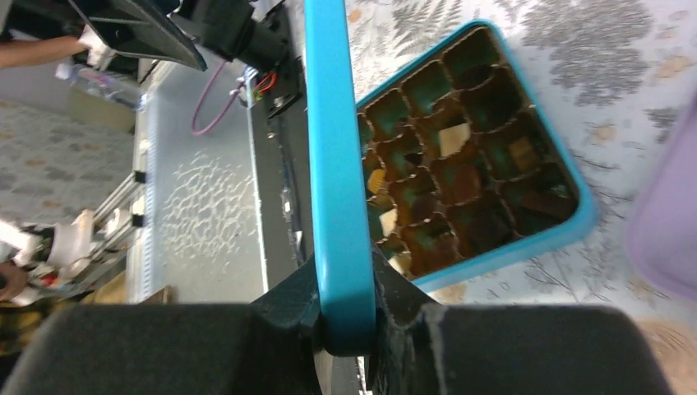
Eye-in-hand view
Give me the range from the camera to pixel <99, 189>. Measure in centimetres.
196.7

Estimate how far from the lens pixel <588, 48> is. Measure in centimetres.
27.9

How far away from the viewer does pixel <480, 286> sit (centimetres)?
29.5

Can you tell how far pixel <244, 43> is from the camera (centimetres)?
48.6

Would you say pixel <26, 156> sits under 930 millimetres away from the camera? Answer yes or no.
no

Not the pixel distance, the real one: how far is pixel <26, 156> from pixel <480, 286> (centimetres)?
232.7

